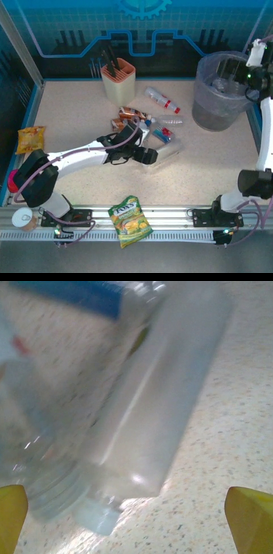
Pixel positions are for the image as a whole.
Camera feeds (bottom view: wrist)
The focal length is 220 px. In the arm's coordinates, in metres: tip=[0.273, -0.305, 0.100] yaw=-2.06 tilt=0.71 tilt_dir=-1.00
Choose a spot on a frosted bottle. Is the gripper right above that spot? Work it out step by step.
Frosted bottle: pixel (162, 395)
Spot straight below the gripper: (97, 482)
Offset right in the image ≈ 0.041 m
Offset up in the image ≈ 0.056 m
Image right, in the arm's axes = (cos(yaw), sin(yaw)) = (cos(-2.06), sin(-2.06)) = (-0.470, -0.883)
Image up, in the arm's axes = (-sin(yaw), cos(yaw)) = (0.883, -0.470)
Move = offset right × image right + offset up × image up = 0.041 × (-0.470, -0.883) + 0.056 × (0.883, -0.470) = (0.030, -0.063) m
Goal = tip + move = (0.273, -0.305) + (0.030, -0.063) = (0.303, -0.368) m
Length of the move = √(0.030² + (-0.063)²) = 0.070 m
Lined up (within 0.02 m)? 0.070 ≥ 0.02, so no
